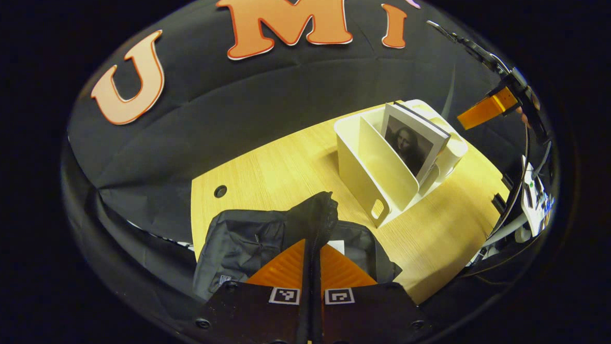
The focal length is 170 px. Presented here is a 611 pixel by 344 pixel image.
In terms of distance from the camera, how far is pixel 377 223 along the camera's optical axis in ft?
1.202

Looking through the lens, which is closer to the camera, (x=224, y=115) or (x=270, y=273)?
(x=270, y=273)

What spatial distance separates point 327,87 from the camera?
50.9 centimetres

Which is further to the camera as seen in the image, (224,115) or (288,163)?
(288,163)

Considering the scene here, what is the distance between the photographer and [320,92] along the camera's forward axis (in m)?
0.519

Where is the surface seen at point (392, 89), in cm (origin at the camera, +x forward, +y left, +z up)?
(61.1, -40.7, 44.5)

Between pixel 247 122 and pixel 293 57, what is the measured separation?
282mm

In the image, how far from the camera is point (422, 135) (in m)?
0.280

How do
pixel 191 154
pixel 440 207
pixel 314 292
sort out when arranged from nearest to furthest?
pixel 314 292 → pixel 440 207 → pixel 191 154

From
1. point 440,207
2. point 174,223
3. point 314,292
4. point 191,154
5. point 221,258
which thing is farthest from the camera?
point 174,223

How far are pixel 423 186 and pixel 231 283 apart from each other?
0.479m

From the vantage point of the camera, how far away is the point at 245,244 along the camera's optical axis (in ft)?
1.072

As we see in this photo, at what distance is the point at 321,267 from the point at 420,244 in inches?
15.47

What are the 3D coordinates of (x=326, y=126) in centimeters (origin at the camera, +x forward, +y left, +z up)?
(66.3, -8.7, 21.8)

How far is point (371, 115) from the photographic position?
0.393 metres

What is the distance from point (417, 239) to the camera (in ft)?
1.072

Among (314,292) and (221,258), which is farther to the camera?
(221,258)

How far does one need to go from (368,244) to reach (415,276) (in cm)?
18.5

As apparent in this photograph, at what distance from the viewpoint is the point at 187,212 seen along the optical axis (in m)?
0.684

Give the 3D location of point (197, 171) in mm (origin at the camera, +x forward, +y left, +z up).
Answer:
(568, 437, 8)

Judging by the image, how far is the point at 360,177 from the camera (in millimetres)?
339

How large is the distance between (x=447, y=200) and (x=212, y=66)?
798 millimetres

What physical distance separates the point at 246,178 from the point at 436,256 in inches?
25.79
